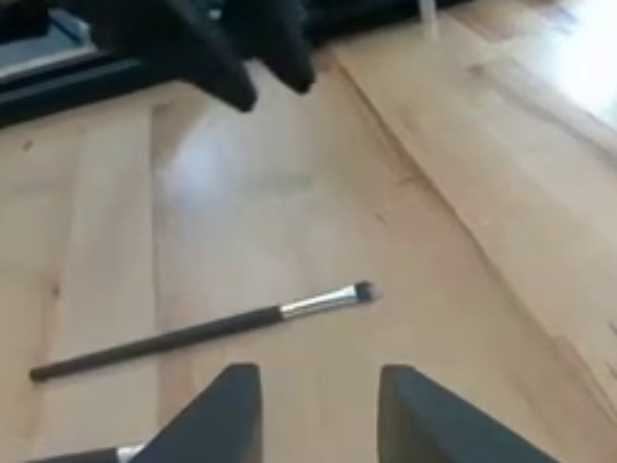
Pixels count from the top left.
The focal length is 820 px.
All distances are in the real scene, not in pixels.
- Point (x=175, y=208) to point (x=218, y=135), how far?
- 3.6 inches
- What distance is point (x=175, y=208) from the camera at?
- 17.0 inches
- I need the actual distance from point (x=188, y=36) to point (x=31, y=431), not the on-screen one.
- 6.5 inches
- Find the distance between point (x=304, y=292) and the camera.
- 13.5 inches
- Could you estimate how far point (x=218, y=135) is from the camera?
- 20.0 inches
